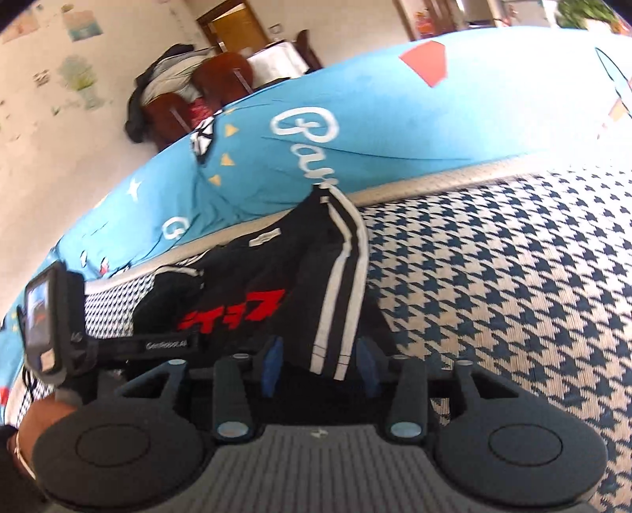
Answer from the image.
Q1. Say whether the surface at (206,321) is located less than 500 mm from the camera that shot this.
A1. Yep.

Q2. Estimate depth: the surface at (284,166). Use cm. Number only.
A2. 37

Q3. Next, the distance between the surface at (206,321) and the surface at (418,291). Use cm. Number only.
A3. 23

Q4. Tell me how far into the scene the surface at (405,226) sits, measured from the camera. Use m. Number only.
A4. 0.29

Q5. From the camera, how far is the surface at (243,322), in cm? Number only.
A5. 29

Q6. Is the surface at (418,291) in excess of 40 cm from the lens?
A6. Nope.

